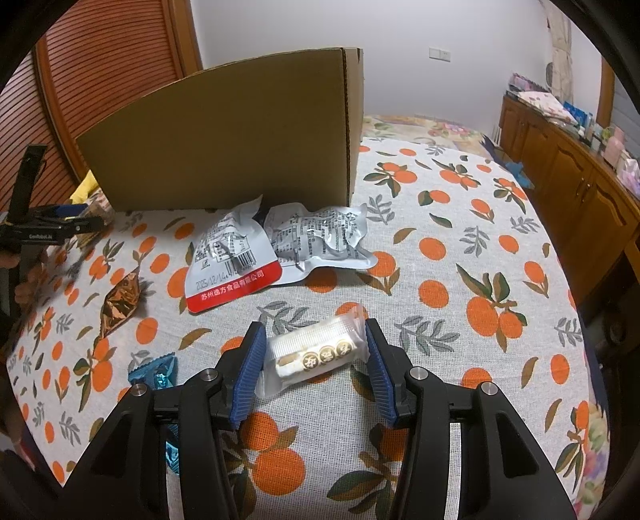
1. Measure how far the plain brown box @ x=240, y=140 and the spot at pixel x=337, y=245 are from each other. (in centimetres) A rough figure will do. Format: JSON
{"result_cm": 10}
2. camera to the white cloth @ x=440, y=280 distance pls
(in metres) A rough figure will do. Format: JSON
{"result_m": 0.14}
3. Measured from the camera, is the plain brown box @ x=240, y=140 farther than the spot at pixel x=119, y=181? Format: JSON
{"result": false}
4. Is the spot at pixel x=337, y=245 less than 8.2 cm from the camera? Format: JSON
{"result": false}
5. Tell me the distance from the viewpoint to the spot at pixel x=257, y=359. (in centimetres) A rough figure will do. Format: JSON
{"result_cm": 10}
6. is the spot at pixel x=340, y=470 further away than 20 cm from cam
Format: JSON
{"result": false}
